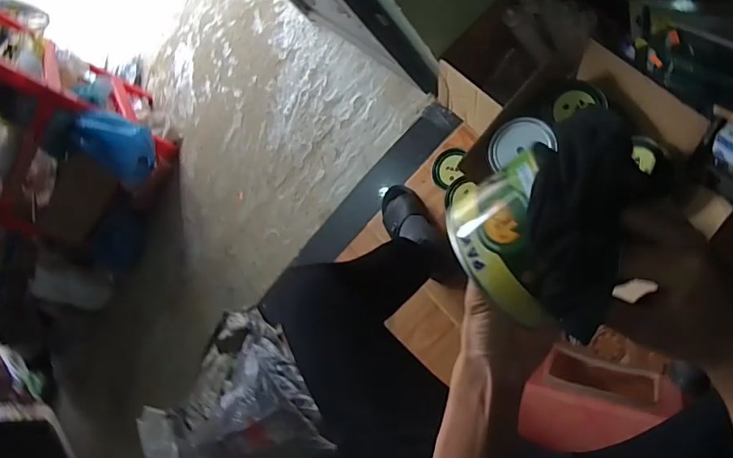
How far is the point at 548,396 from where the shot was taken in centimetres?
55.2

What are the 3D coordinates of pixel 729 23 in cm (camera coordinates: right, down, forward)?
(58.2, -35.7, 61.7)

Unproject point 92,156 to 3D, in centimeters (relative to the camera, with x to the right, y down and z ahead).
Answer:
(-87.8, -20.5, 137.4)

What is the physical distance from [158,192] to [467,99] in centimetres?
111.9

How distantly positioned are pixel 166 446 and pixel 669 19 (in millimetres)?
1363

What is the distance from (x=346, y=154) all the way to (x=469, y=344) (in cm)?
104.1

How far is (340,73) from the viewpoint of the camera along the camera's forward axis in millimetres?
1421

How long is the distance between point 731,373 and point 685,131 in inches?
20.75

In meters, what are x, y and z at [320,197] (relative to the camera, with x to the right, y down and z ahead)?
(-0.126, -0.083, 1.349)

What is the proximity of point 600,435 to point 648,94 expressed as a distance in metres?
0.521

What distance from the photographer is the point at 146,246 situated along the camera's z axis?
5.159 ft

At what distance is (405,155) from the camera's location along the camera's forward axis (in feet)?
4.057

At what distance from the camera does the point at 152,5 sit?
2.026m

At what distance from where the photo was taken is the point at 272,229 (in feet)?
4.650

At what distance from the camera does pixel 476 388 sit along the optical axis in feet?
1.205

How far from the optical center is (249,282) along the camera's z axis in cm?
141.9

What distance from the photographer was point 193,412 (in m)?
1.260

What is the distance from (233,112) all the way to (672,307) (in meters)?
1.558
